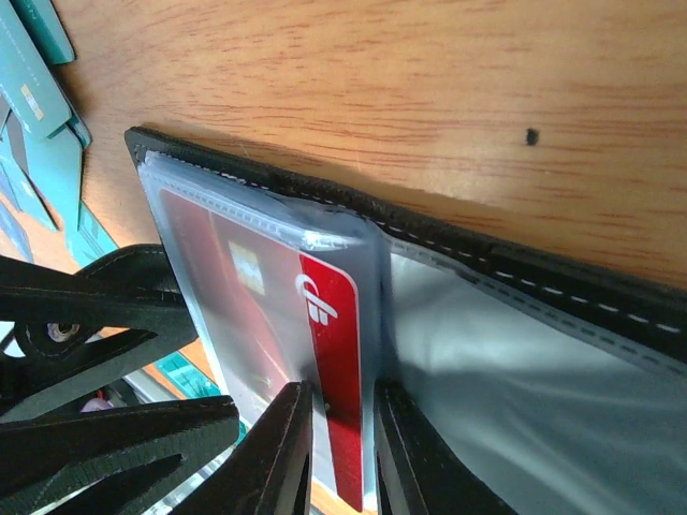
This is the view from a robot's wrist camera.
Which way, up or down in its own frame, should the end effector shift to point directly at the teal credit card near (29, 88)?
up
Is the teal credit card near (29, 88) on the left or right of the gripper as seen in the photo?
left
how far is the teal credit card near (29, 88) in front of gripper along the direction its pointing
7.2 cm
